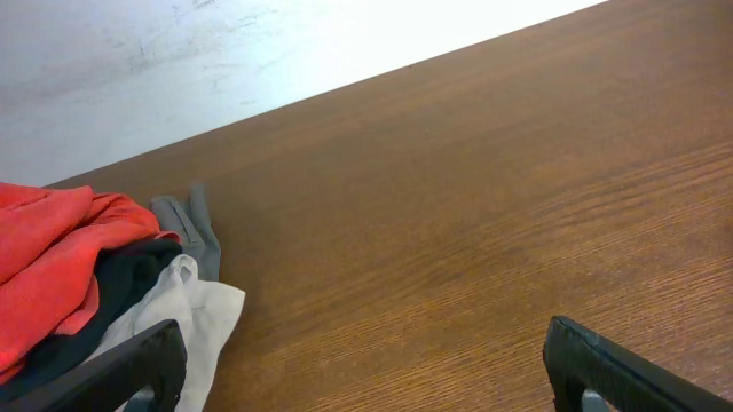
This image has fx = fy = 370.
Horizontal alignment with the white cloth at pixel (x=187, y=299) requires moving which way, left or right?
Left
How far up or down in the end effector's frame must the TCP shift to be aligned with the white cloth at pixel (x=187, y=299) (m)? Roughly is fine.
0.10 meters down
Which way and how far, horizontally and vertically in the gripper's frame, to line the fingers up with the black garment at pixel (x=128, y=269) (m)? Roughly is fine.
0.15 meters left / 0.07 meters down
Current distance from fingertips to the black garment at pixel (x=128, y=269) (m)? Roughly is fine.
0.21 meters
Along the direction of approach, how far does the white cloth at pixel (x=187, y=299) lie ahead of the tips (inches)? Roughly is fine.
5 inches
